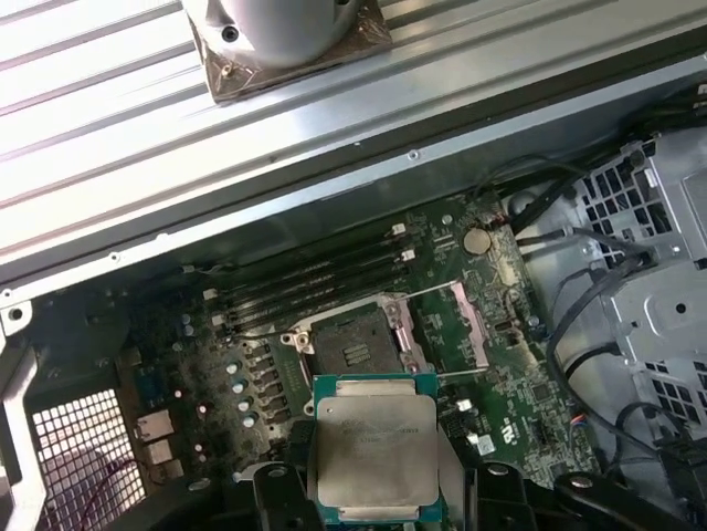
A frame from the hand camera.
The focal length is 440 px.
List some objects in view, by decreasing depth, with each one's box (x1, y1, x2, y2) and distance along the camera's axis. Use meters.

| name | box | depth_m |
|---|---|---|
| black cable | [516, 229, 567, 247] | 0.349 |
| green motherboard | [124, 195, 597, 487] | 0.333 |
| black cable | [564, 342, 622, 381] | 0.332 |
| grey metal cylindrical device | [182, 0, 362, 69] | 0.330 |
| black cable | [472, 154, 587, 199] | 0.319 |
| black cable | [610, 402, 690, 467] | 0.312 |
| black cable | [572, 228, 647, 253] | 0.298 |
| black cable | [77, 458, 165, 531] | 0.240 |

